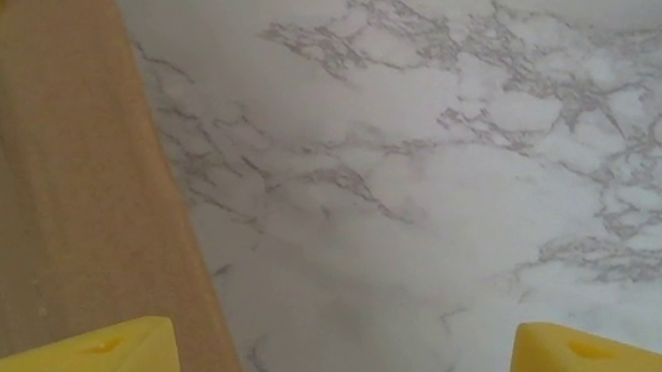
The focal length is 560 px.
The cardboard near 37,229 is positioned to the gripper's left.
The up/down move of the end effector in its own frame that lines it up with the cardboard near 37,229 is 0.03 m down.
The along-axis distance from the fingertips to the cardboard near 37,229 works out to 0.08 m.
